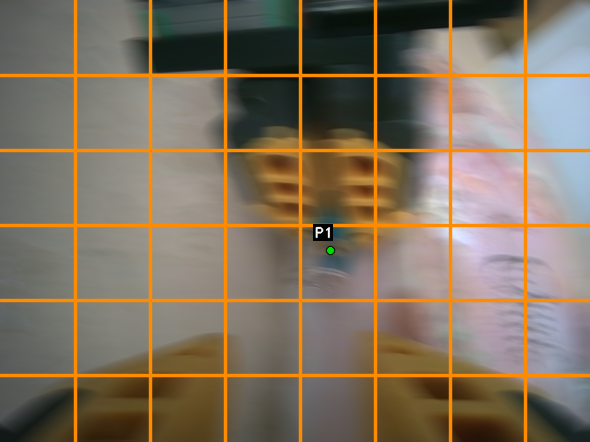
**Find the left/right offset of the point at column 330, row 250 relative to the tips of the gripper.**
right 1.3 centimetres

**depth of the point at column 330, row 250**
13.6 centimetres

